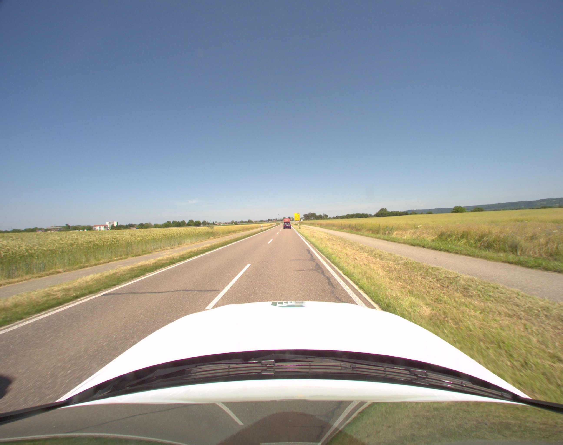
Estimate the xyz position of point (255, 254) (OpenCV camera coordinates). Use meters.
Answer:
(-1.46, 1.59, 10.22)

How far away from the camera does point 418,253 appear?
10.2 meters

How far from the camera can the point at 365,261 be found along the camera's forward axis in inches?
313

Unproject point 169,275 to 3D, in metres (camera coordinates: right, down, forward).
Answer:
(-3.55, 1.64, 6.46)

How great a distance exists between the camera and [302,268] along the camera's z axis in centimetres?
688

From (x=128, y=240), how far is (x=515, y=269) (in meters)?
19.5

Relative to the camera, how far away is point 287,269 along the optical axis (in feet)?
22.3

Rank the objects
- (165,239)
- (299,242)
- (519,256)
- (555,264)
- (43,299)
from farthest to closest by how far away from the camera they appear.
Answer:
(165,239) → (299,242) → (519,256) → (555,264) → (43,299)

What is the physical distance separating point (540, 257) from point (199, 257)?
13032mm

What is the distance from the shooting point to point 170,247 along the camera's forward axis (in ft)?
60.9

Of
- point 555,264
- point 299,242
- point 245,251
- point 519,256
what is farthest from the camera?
point 299,242

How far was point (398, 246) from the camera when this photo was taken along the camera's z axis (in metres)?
12.7

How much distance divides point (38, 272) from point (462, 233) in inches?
610

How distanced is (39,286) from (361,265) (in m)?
6.79

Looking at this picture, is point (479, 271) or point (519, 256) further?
point (519, 256)

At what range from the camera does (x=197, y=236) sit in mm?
26278

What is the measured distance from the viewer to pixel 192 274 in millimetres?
6516

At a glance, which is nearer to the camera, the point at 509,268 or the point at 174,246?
the point at 509,268

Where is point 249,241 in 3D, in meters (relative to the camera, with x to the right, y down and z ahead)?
(-3.13, 1.69, 18.10)

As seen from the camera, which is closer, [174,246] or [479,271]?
[479,271]

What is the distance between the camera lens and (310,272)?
20.6 feet

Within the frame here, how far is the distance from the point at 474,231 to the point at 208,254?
45.9 feet

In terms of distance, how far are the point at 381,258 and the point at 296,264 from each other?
4.16 metres
